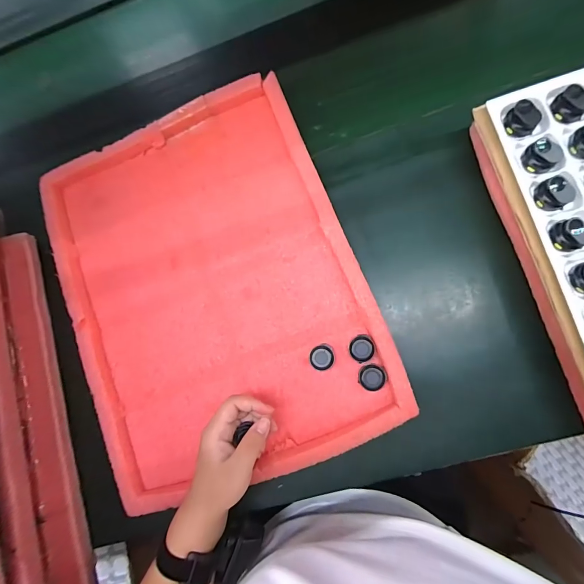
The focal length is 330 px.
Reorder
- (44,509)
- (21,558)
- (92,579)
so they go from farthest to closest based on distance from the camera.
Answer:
(92,579)
(44,509)
(21,558)

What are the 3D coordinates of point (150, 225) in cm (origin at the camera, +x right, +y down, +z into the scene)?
(-19.1, -9.0, 44.6)

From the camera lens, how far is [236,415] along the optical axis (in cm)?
34.6

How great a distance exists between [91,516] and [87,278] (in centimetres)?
31.5

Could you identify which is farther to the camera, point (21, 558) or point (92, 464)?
point (92, 464)

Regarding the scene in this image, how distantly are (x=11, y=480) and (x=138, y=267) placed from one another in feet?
0.87

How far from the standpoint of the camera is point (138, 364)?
0.43 meters

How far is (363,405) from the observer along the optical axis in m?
0.38

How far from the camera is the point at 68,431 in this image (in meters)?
0.44

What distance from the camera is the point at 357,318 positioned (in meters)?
0.39

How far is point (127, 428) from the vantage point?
0.41 metres

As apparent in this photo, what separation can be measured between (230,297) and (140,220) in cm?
16.9

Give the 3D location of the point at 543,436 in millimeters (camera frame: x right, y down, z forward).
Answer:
(277, 159, 364)

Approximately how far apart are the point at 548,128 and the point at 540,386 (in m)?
0.28

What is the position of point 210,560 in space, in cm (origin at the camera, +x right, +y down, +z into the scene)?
(-8.4, 27.7, 34.1)

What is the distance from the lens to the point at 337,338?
392mm

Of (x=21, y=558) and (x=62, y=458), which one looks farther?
(x=62, y=458)

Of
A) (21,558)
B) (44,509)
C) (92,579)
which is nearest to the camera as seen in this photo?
(21,558)

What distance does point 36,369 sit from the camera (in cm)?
42.4

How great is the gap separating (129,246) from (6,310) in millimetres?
160

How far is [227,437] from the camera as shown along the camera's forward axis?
337 mm

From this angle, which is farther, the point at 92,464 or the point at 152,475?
the point at 92,464

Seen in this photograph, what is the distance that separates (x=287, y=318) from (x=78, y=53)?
760mm
